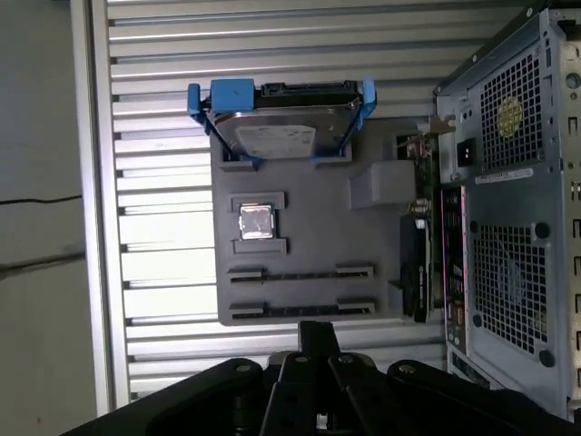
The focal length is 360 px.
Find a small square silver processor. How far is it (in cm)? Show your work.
Location: (257, 218)
Opposite edges: (239, 222), (273, 222)
Size in pixels = 273 - 239 = 34 px
Physical size: about 3.4 cm
Depth = focal length * physical size / size in pixels = 360 * 3.4 / 34 = 36.0 cm
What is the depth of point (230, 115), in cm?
22.9
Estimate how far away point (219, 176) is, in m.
0.369
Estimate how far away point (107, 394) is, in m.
0.376
